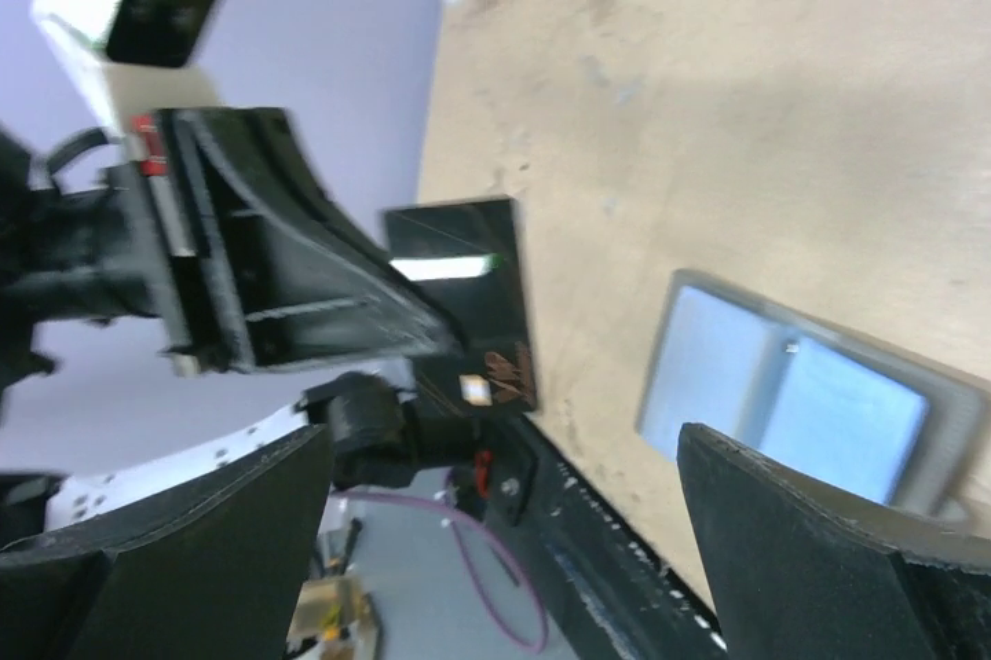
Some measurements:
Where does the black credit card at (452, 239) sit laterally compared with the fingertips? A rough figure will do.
left 0.02 m
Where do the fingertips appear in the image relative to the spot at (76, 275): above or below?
below
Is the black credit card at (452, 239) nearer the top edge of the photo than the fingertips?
yes
